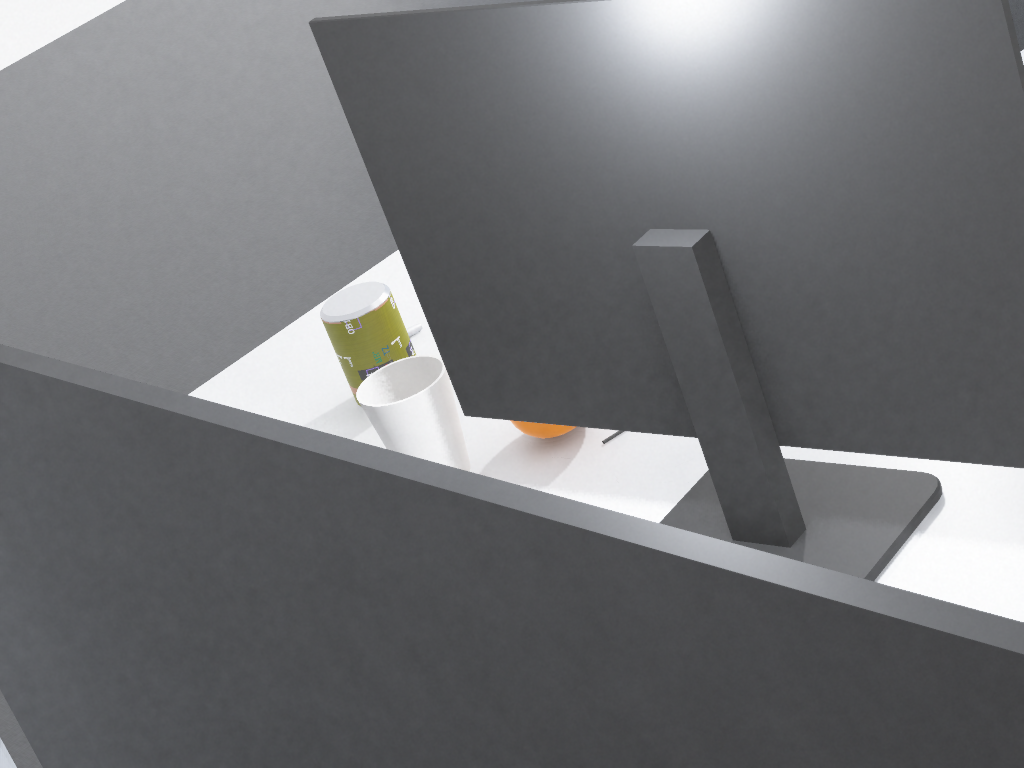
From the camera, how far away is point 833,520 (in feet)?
5.559

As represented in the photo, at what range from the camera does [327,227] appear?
14.865 feet

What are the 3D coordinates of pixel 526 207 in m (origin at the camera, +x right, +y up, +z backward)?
(0.011, 0.138, -1.685)

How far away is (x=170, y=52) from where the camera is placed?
6127mm

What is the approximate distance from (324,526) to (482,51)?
394 millimetres

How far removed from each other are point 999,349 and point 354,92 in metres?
0.565

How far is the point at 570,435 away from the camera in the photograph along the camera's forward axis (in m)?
1.977

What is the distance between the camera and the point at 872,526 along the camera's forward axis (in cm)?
166.9

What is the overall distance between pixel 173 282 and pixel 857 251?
3192 mm

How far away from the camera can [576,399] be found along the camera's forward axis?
1.779 metres

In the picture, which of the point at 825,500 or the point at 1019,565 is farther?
the point at 825,500

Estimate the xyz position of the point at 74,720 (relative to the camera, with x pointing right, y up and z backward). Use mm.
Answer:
(-430, -331, -2124)

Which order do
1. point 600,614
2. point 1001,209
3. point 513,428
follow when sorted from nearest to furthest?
1. point 600,614
2. point 1001,209
3. point 513,428

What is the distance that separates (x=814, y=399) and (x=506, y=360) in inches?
11.87

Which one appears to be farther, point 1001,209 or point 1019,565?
point 1019,565

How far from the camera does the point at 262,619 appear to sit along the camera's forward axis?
5.346 feet

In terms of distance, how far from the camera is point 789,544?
1680 mm
